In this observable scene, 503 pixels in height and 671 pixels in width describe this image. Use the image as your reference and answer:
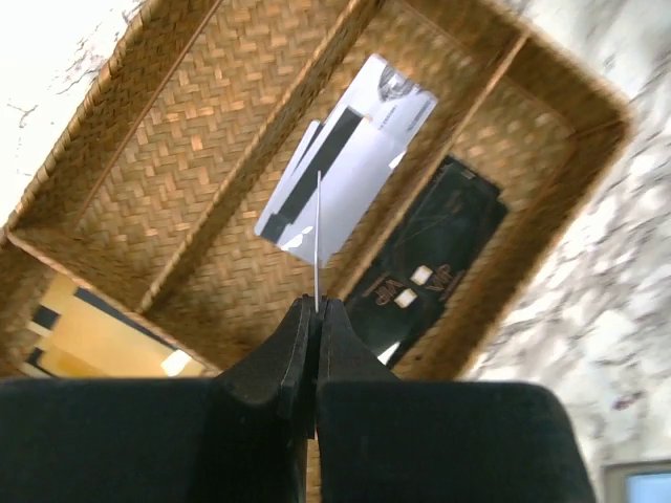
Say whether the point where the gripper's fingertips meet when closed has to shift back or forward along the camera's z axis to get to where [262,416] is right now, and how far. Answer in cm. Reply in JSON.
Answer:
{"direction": "back", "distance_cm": 10.2}

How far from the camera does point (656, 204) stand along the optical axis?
0.29 meters

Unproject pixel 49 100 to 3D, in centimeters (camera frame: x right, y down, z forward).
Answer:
(-19.0, -10.3, 26.7)

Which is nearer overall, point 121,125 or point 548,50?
point 548,50

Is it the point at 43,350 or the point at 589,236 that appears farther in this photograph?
the point at 589,236

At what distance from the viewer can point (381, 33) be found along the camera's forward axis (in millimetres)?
271

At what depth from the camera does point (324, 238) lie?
0.910ft

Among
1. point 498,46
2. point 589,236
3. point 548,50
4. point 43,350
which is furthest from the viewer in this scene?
point 589,236

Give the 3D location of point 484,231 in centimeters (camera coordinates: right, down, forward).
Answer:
(10.0, -1.8, 28.1)

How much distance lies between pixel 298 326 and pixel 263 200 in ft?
0.58

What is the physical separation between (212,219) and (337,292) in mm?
88

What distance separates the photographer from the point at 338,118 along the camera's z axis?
0.27 m

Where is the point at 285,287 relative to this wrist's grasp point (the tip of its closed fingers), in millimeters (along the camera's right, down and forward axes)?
(-30, 2, 132)

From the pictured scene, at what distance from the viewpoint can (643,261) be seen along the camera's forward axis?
0.29 metres

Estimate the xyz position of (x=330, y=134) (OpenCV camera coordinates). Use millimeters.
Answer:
(-5, -81, 272)

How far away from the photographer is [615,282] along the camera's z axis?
0.29 meters

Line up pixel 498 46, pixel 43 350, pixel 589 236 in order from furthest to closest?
pixel 589 236 → pixel 43 350 → pixel 498 46

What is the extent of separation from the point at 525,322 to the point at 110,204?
298 millimetres

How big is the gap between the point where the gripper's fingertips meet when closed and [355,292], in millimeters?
133

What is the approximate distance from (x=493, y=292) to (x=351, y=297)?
92 millimetres

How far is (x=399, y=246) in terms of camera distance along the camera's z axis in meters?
0.28

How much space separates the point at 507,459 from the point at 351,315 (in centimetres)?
25.2

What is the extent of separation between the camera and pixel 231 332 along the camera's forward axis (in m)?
0.28

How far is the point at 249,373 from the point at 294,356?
0.01 metres

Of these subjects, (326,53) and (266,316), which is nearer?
(326,53)

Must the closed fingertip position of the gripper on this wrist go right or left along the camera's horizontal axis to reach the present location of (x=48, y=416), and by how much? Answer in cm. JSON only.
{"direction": "left", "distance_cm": 1.7}

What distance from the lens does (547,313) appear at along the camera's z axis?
29.4 centimetres
